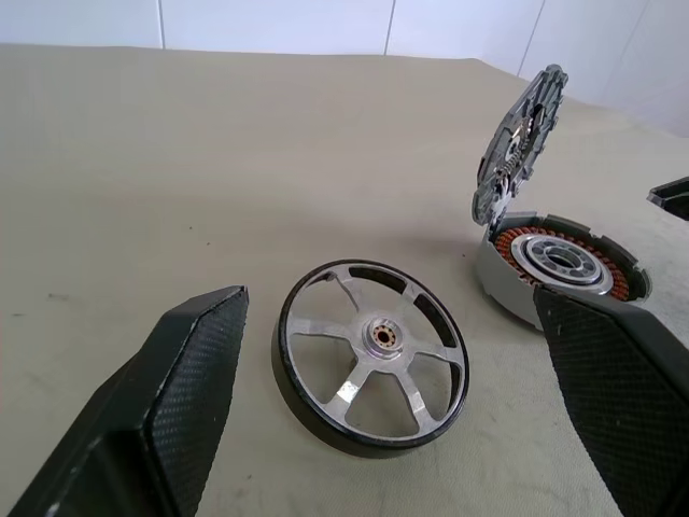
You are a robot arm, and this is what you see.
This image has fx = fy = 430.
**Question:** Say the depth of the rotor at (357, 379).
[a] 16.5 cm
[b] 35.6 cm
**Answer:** [a] 16.5 cm

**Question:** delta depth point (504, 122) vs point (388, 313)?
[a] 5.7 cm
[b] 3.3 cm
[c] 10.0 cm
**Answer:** [b] 3.3 cm

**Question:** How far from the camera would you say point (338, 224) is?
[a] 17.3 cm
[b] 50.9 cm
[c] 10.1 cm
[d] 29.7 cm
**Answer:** [d] 29.7 cm

